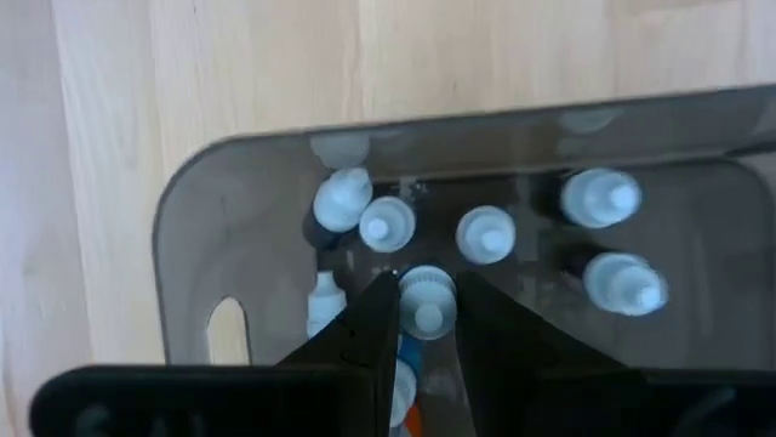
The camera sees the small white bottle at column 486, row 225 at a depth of 11.5 cm.
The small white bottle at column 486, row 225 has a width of 1.7 cm.
